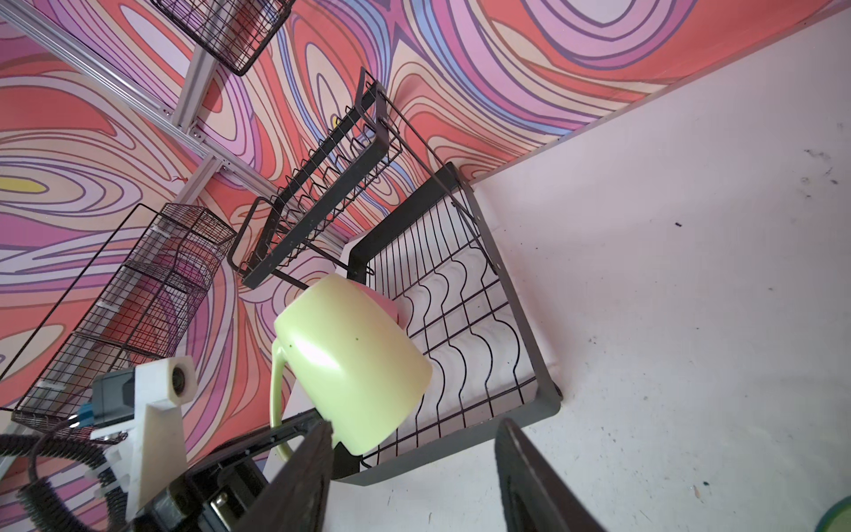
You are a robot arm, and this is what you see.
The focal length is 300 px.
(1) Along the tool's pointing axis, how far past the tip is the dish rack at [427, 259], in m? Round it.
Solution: around 0.41 m
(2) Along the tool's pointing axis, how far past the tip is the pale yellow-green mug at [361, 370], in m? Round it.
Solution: around 0.09 m
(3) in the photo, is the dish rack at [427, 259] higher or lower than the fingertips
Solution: higher
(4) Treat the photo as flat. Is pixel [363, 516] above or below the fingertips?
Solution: below
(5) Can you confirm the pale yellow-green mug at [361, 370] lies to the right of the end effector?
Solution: nope
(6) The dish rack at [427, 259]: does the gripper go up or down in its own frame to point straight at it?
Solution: down
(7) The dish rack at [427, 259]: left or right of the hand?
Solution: right
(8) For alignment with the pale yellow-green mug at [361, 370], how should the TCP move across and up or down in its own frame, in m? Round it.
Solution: left: 0.03 m; down: 0.06 m
